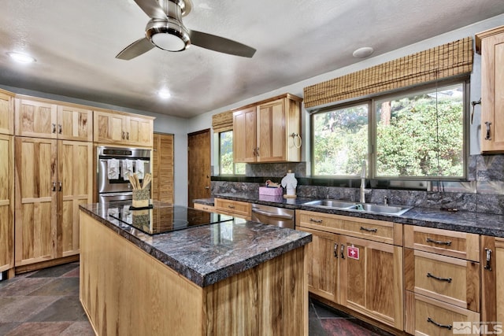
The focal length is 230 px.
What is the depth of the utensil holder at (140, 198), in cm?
184.4
